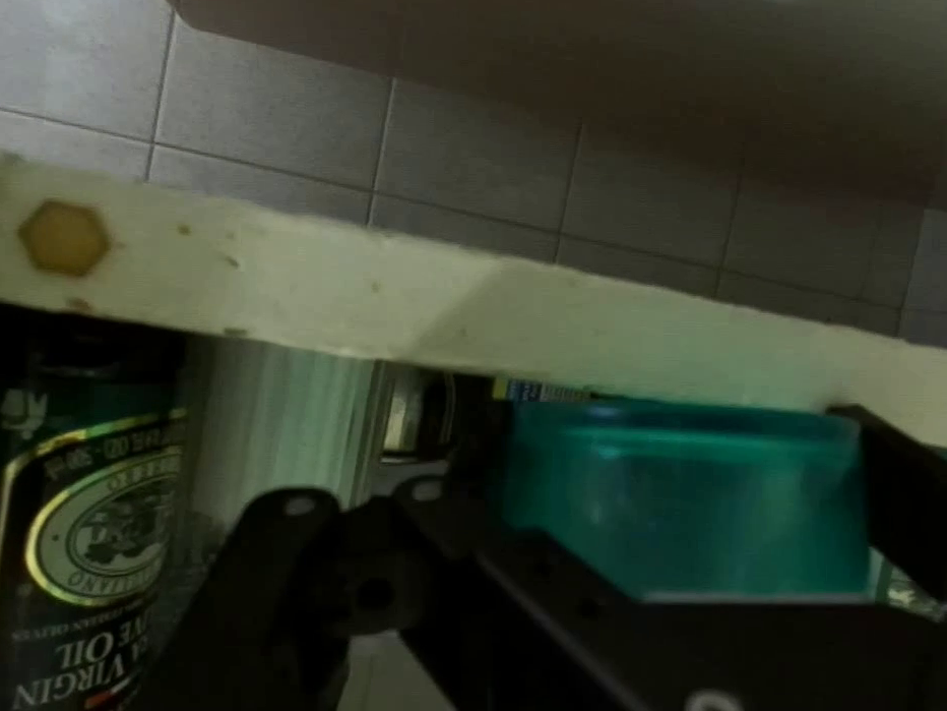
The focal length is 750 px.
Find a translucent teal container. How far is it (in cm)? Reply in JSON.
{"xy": [700, 498], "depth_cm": 14.0}
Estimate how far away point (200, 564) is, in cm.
21.4
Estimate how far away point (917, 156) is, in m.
0.29
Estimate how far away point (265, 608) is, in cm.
9.1
